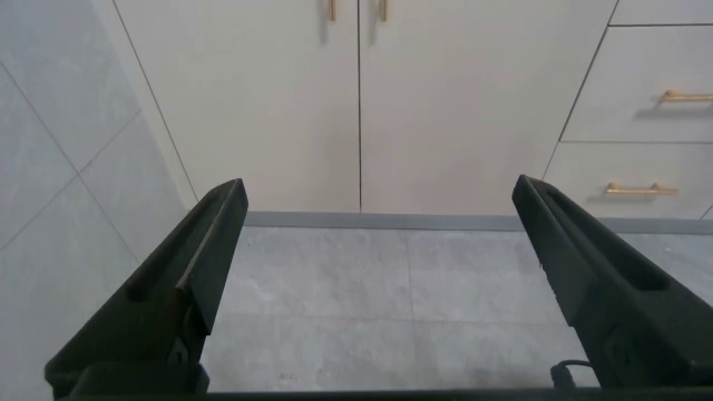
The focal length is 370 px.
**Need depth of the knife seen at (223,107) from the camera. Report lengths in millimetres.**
I can't tell, because I don't see any knife.

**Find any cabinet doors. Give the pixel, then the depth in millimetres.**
(352,100), 690 mm

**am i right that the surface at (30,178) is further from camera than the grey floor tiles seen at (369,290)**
no

